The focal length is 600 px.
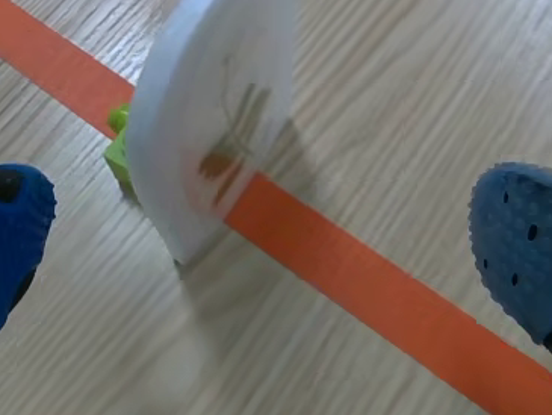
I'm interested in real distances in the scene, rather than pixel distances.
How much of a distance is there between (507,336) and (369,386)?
42 mm

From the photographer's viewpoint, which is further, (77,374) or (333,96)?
(333,96)

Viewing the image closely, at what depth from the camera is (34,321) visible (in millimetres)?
174

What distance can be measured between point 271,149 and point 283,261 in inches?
1.46

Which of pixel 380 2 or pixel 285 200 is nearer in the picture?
pixel 285 200

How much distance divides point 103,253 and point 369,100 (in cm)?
10.0

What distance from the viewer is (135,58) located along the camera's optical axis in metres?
0.202

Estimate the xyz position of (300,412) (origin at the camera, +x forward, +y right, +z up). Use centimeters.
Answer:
(17.0, 0.6, -5.7)

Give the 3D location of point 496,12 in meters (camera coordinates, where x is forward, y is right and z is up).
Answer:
(0.212, 0.077, 0.068)

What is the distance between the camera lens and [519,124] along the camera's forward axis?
0.199m

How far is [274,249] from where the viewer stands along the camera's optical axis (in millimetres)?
183

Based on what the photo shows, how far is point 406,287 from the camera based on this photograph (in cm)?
18.2

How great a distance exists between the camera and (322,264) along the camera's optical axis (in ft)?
0.600

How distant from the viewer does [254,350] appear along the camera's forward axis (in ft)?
0.572

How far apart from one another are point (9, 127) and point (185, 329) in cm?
9.1

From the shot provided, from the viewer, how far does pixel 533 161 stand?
195 mm

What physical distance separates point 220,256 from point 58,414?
2.54 inches

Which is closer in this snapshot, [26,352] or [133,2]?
[26,352]

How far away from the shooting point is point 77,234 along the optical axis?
18.3cm

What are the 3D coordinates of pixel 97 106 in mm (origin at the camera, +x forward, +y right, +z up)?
(196, -61, 34)
